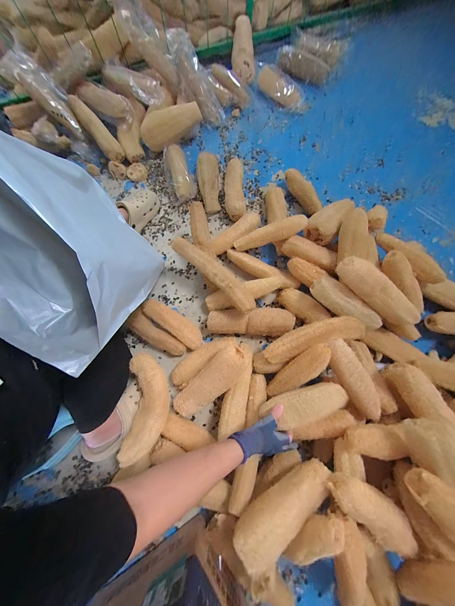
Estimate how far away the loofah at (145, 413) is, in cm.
52.2
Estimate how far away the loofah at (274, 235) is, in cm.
63.4
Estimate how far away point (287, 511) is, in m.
0.38
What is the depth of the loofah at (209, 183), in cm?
75.2
